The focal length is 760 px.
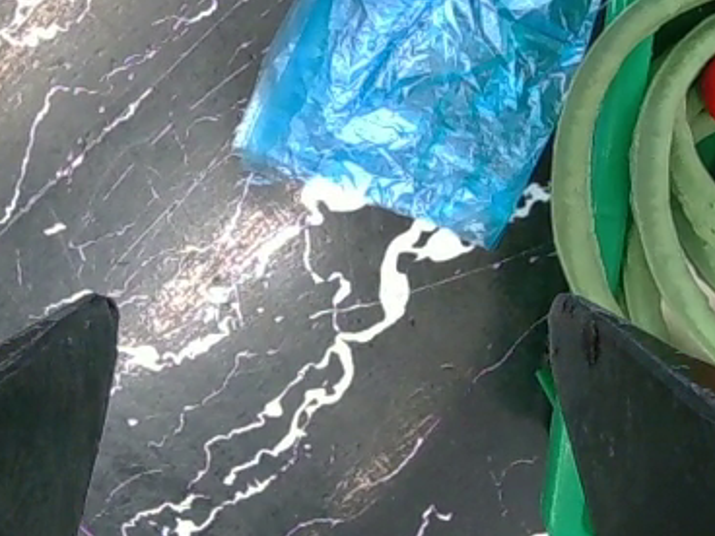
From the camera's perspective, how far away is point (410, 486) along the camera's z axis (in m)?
0.329

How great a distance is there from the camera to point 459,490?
0.330m

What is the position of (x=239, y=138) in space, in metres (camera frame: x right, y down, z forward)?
(-0.044, -0.048, 0.282)

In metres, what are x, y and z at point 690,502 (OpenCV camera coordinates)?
(0.040, 0.028, 0.094)

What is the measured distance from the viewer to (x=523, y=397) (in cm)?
31.8

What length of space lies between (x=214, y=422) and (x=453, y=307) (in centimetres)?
11.1

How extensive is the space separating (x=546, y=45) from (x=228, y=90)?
4.75 inches

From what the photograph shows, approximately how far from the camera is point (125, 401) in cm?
32.0

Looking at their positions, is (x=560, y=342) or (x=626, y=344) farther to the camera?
(x=560, y=342)

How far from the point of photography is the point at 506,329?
31.0 cm

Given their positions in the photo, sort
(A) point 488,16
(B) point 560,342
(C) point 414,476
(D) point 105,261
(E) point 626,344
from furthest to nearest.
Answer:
1. (C) point 414,476
2. (D) point 105,261
3. (A) point 488,16
4. (B) point 560,342
5. (E) point 626,344

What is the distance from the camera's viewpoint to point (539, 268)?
0.995ft

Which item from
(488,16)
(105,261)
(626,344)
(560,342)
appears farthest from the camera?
(105,261)

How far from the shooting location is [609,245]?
23.2cm

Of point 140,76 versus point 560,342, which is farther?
point 140,76

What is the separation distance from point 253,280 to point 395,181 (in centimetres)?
7.1

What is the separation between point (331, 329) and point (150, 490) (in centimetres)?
10.8

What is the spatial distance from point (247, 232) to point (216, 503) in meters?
0.121

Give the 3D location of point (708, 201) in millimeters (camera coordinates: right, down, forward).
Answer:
(96, -19, 210)

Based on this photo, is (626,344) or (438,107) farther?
(438,107)

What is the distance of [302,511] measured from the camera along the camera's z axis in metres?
0.333

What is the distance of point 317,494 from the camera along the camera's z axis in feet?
1.085

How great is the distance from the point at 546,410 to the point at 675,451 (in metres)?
0.228
